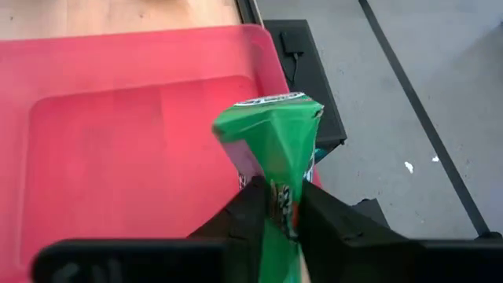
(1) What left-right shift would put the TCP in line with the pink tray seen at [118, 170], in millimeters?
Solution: 141 mm to the left
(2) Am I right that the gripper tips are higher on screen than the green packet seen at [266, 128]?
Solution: no
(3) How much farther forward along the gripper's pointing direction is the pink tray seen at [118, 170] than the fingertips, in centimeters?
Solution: roughly 12.4 cm
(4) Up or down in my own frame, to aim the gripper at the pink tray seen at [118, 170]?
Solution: down
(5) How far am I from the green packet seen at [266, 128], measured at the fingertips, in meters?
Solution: roughly 0.031 m
